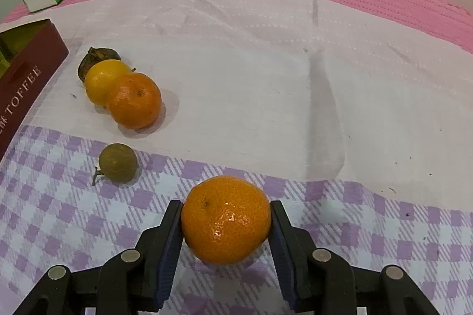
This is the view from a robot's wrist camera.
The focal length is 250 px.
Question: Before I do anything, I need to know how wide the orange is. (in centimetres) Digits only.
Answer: 3.7

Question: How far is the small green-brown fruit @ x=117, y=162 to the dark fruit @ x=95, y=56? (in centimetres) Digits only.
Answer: 11.3

